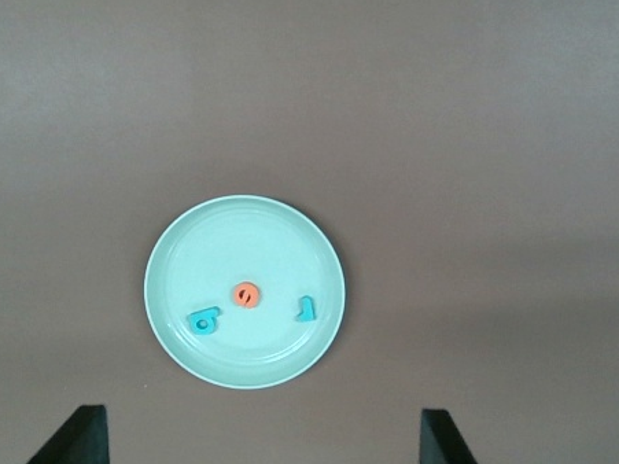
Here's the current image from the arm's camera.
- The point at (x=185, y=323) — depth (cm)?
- The point at (x=185, y=323) is at a depth of 54.7cm.
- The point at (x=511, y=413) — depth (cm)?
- The point at (x=511, y=413) is at a depth of 56.7cm.
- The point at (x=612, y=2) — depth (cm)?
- The point at (x=612, y=2) is at a depth of 49.7cm.
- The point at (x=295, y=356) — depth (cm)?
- The point at (x=295, y=356) is at a depth of 54.6cm.
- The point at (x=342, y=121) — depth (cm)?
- The point at (x=342, y=121) is at a depth of 51.8cm.
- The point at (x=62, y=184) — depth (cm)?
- The point at (x=62, y=184) is at a depth of 53.2cm.
